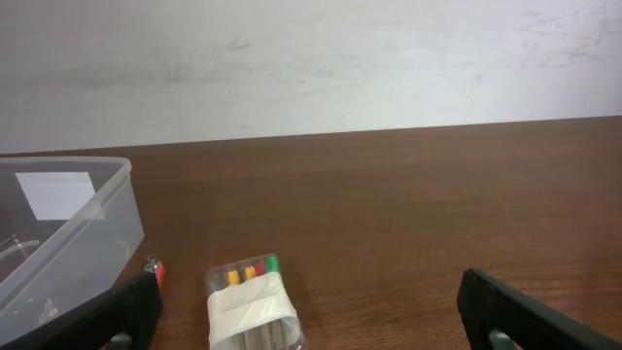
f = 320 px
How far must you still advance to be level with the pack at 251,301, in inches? 4.4 in
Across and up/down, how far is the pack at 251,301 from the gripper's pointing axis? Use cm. Left: 4.9 cm; down: 13.0 cm
